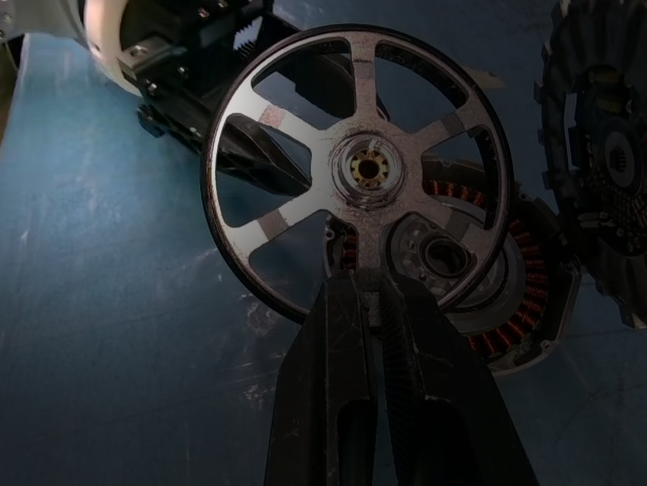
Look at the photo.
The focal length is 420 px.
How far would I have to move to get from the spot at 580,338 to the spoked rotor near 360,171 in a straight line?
As the crow flies, the spot at 580,338 to the spoked rotor near 360,171 is 13.2 cm.
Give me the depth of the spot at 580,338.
Measured from the camera, the spot at 580,338 is 17.0 cm away.
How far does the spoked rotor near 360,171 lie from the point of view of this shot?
In camera coordinates, the spoked rotor near 360,171 has a depth of 9.9 cm.
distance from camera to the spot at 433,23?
The camera sees the spot at 433,23 at a depth of 29.5 cm.
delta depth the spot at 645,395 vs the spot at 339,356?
Seen from the camera, the spot at 645,395 lies further off than the spot at 339,356 by about 9.1 cm.
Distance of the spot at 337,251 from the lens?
The estimated depth of the spot at 337,251 from the camera is 13.8 cm.
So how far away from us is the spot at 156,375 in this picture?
Measured from the camera, the spot at 156,375 is 15.8 cm away.
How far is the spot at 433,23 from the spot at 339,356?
In the real scene, the spot at 433,23 and the spot at 339,356 are separated by 29.8 cm, point to point.
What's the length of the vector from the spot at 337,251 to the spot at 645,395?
The distance from the spot at 337,251 to the spot at 645,395 is 13.1 cm.
